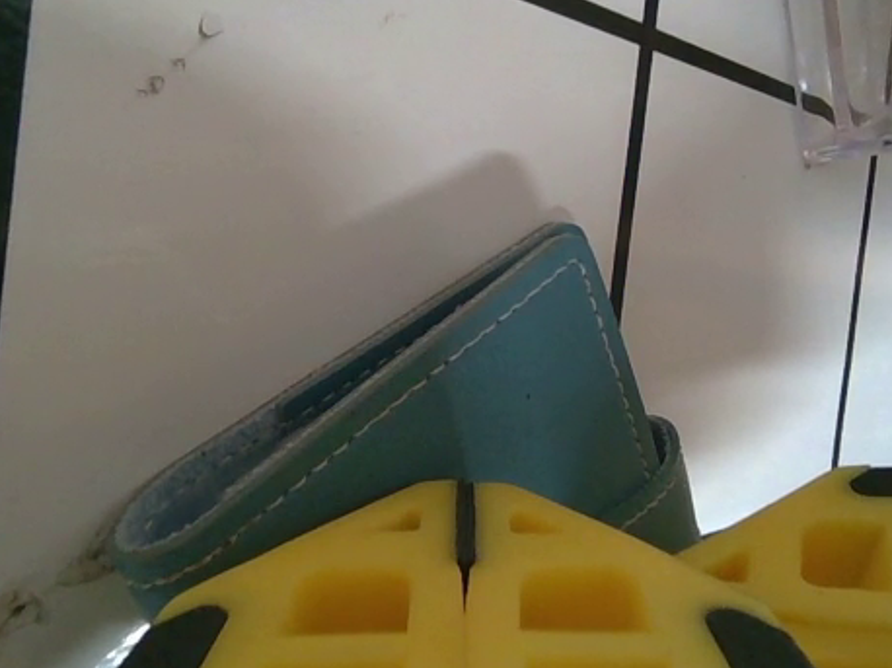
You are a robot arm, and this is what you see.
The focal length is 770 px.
Operator: gap between jaw tips and the teal wallet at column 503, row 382?
Robot: 1.8 centimetres
